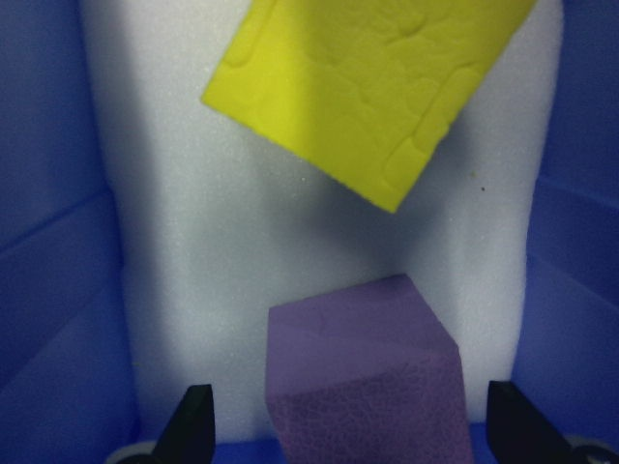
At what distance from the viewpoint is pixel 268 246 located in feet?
0.592

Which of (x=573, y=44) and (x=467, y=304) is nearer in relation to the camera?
(x=573, y=44)

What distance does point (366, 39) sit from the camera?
103 mm

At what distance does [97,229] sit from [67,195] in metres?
0.020

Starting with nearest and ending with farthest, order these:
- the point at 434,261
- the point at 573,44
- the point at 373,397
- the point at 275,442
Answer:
1. the point at 373,397
2. the point at 573,44
3. the point at 434,261
4. the point at 275,442

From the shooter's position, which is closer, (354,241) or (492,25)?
(492,25)

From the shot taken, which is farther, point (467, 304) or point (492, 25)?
point (467, 304)

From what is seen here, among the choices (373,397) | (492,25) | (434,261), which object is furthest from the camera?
(434,261)

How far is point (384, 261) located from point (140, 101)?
111 mm

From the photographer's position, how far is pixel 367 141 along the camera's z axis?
0.110 metres

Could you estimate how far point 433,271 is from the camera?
18.9 cm

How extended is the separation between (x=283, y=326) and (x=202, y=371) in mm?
50

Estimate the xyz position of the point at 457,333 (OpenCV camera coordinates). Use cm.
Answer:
(6.4, 4.4, 19.7)

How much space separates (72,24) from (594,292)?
7.70 inches

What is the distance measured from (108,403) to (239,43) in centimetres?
14.1

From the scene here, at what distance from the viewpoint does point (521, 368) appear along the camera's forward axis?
19.8 cm

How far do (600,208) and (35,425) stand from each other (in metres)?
0.183

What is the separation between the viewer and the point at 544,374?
182mm

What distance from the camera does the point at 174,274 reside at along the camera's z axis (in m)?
0.180

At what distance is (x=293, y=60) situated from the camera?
10.4 cm

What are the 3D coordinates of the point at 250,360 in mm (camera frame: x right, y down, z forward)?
(-27, 55, 194)

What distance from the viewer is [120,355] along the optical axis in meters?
0.178

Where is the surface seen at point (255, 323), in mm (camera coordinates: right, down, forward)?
(-24, 38, 189)
